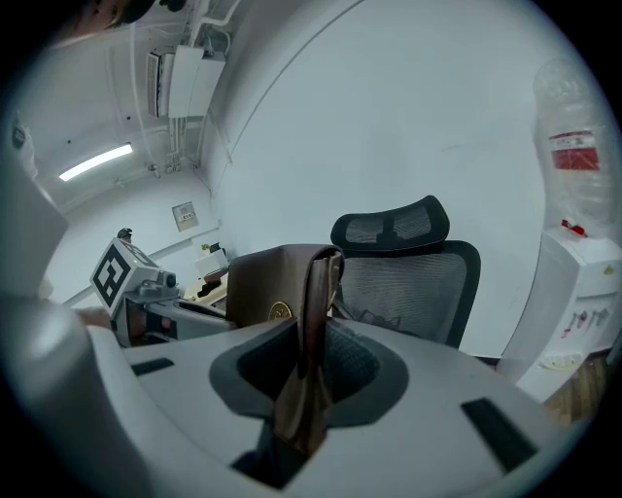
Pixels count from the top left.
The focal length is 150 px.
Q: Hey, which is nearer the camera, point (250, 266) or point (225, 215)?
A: point (250, 266)
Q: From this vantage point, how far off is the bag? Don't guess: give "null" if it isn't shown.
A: 0.12 m
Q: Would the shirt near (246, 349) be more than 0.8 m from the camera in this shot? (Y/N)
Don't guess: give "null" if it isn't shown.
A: null
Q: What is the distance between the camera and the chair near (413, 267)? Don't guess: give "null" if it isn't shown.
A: 0.41 m
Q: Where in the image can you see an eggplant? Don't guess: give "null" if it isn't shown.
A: null
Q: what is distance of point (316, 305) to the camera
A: 0.09 m
